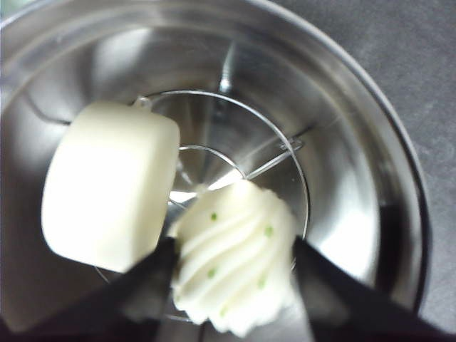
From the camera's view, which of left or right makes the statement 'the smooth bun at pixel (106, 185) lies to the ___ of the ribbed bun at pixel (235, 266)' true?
left
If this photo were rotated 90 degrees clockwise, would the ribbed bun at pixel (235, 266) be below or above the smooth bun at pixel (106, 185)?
below
